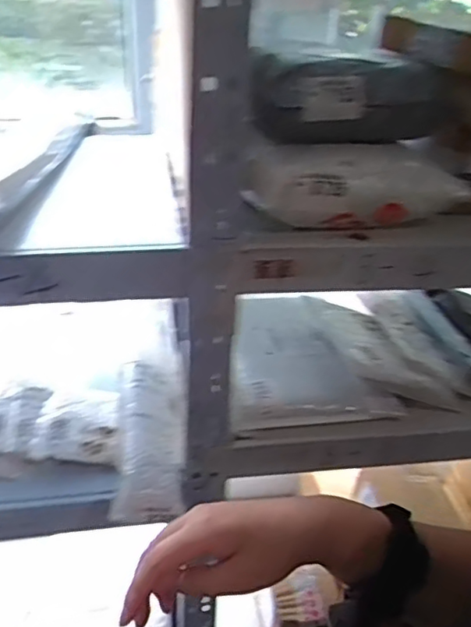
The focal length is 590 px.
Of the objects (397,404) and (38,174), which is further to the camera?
(397,404)

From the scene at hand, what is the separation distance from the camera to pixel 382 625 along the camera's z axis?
1.472 feet

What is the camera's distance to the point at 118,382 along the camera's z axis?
31.84 inches

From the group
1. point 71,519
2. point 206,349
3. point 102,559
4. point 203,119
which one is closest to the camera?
point 203,119

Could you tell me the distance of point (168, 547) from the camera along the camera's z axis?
0.408 meters

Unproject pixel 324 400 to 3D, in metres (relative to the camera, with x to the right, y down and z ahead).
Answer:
(0.104, 0.102, 0.696)

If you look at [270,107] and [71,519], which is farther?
[71,519]

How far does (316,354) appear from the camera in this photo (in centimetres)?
76.0

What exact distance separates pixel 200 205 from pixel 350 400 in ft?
1.031

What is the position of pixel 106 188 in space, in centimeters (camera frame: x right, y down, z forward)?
(-21.7, -21.0, 98.7)

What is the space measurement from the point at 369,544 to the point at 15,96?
84.6cm

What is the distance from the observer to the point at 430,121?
0.572 m

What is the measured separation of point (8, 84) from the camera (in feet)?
3.079

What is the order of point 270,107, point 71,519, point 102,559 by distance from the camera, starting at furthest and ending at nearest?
point 102,559
point 71,519
point 270,107

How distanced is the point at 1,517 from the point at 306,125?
0.534 meters

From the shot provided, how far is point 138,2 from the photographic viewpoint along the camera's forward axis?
34.94 inches

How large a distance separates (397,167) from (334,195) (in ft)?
0.237

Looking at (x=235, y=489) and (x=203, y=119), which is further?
(x=235, y=489)

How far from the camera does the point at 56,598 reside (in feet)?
3.074

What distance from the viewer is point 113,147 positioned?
0.938 meters

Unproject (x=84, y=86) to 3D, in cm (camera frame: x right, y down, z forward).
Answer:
(-24.4, -36.8, 94.3)

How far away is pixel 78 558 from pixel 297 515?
65.3 cm

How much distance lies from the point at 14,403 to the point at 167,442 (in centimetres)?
20.4
